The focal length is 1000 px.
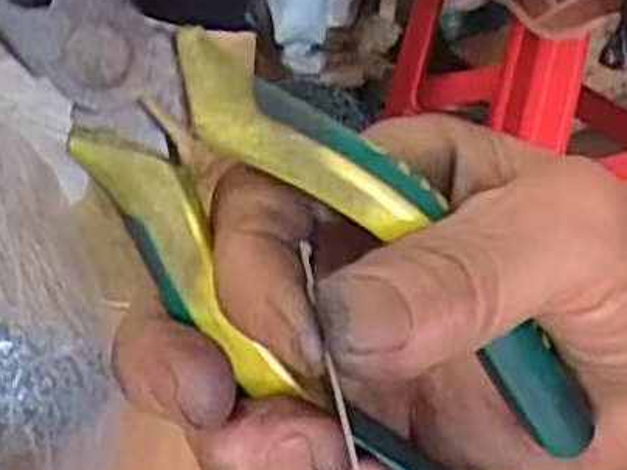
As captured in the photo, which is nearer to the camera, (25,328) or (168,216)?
(168,216)

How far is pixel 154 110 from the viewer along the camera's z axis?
0.570 ft

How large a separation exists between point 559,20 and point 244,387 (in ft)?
4.56

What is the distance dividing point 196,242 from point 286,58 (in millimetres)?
2017

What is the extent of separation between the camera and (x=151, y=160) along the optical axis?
173mm

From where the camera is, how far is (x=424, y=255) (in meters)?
0.17

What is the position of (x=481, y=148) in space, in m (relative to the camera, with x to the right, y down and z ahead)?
(0.034, -0.017, 0.201)

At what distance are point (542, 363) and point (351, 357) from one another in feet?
0.19

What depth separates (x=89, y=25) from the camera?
6.61 inches

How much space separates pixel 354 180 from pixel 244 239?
0.077 ft

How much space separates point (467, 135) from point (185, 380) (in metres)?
0.08

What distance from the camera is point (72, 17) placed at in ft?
0.55

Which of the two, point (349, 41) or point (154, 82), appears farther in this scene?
point (349, 41)

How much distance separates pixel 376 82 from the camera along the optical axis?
85.26 inches

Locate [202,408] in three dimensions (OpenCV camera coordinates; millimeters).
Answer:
(-19, 30, 170)

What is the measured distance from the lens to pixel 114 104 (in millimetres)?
172

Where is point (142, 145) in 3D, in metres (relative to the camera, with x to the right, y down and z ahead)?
(-0.030, -0.016, 0.174)

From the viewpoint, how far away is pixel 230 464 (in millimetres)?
180

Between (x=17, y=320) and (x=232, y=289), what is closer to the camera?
(x=232, y=289)

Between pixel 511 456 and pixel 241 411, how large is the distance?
65 mm

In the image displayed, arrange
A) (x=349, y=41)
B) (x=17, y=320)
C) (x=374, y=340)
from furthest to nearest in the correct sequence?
1. (x=349, y=41)
2. (x=17, y=320)
3. (x=374, y=340)

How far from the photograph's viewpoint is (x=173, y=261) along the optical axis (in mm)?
178

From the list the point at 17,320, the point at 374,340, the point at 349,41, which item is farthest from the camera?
the point at 349,41
